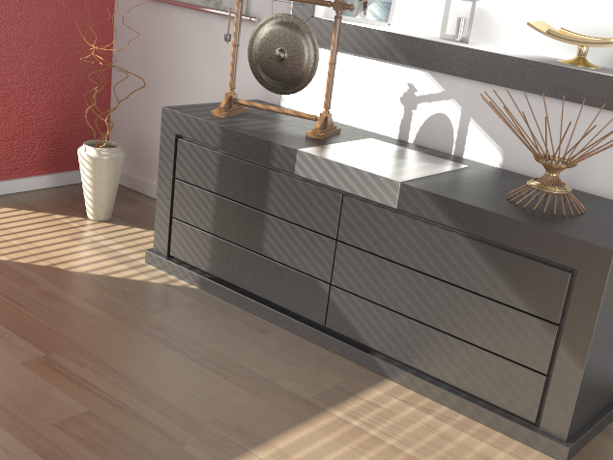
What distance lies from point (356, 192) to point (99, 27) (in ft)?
6.48

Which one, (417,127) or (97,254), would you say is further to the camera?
(97,254)

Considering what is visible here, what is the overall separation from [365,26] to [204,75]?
2.86 feet

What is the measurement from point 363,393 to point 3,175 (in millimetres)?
2147

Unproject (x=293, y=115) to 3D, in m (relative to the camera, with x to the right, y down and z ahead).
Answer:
(-0.05, -0.40, 3.03)

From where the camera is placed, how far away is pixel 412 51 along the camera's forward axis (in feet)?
9.93

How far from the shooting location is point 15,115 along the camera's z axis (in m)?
3.81

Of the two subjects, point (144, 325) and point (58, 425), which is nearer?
point (58, 425)

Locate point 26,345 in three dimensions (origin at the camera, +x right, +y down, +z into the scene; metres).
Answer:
(-0.83, 0.34, 2.56)

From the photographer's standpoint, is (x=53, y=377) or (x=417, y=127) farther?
(x=417, y=127)

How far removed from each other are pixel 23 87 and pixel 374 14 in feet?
5.27

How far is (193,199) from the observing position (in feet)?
10.1

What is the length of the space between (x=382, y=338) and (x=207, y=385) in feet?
1.84

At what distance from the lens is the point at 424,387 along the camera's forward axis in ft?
8.33

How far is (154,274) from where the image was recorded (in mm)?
3192

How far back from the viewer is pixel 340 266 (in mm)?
2698

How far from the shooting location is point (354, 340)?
8.99 ft

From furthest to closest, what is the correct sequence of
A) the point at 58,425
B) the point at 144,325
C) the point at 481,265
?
1. the point at 144,325
2. the point at 481,265
3. the point at 58,425

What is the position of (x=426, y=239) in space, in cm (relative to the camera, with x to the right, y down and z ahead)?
(35, 3, 247)

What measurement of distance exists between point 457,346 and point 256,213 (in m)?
0.84

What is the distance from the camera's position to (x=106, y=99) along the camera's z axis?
416 cm

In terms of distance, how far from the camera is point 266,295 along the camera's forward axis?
2933 millimetres

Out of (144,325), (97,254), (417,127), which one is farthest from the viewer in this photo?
(97,254)
